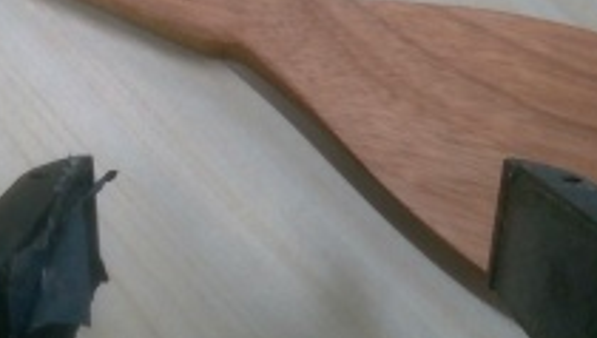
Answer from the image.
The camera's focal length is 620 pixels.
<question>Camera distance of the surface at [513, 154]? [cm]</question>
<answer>Around 15.0 centimeters.</answer>
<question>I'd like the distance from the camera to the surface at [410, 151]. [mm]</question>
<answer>I'd estimate 141 millimeters.</answer>
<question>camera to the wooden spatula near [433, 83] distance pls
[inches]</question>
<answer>Around 5.8 inches.</answer>
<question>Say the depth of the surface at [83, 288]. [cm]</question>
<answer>Roughly 8.6 centimeters.</answer>
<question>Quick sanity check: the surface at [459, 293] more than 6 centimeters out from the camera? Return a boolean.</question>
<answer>true</answer>
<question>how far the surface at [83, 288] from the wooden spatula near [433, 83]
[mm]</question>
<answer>About 94 millimeters.</answer>
